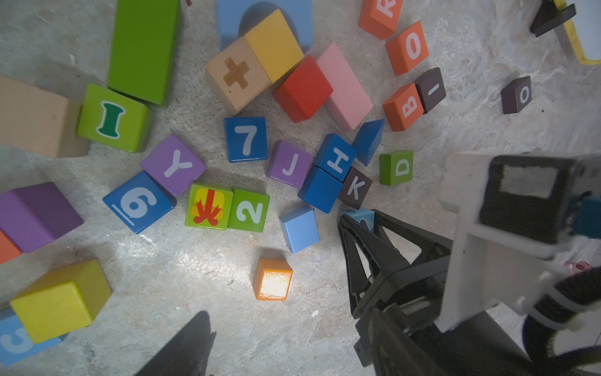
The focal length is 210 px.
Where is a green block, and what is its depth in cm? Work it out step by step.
Location: (115, 119)
Edges: (107, 144), (122, 95)
Span in the image = sqrt((122 - 107)**2 + (144 - 95)**2) = 51 px
Real span ~ 2.8 cm
Distance = focal length * real span / span in the image = 210 * 2.8 / 51 = 11.5 cm
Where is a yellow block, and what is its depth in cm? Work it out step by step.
Location: (61, 302)
Edges: (51, 270), (72, 330)
Span in the image = sqrt((72 - 51)**2 + (330 - 270)**2) = 64 px
Real span ~ 3.9 cm
Distance = focal length * real span / span in the image = 210 * 3.9 / 64 = 12.8 cm
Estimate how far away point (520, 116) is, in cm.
28.2
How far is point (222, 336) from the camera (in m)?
0.192
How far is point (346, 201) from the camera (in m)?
0.195
